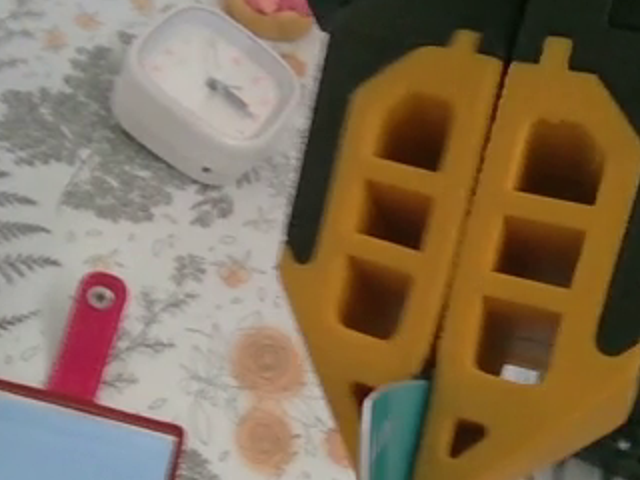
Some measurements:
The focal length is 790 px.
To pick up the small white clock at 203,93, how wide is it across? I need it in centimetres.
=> about 8.9 centimetres
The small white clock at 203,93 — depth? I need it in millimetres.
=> about 432 millimetres
